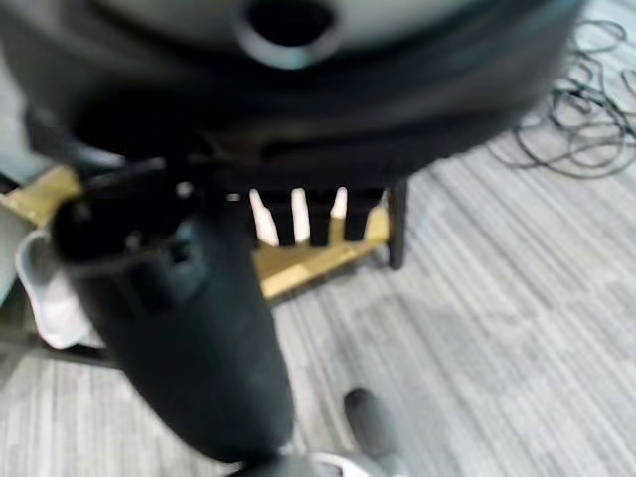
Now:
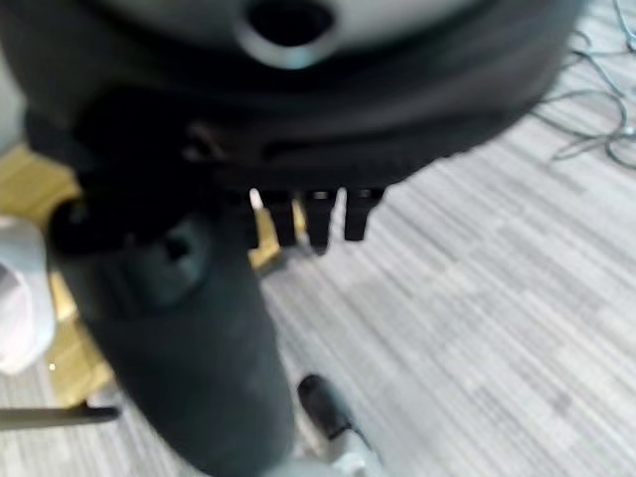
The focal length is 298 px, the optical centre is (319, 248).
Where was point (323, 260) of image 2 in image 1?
[396, 275]
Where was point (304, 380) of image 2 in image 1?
[353, 392]
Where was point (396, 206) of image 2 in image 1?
[488, 233]
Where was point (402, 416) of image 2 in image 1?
[452, 459]
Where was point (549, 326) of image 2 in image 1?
out of view
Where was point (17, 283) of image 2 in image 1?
hidden
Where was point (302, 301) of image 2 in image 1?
[366, 311]
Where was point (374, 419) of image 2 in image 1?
[420, 452]
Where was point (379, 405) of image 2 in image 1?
[428, 439]
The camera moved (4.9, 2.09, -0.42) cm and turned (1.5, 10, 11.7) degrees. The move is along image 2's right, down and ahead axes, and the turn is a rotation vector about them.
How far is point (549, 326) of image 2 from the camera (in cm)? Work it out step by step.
Match in image 1: out of view, so can't triangulate
Depth ≈ 51.6 cm
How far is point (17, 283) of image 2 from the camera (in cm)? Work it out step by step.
Match in image 1: hidden, so can't triangulate
Depth ≈ 37.4 cm
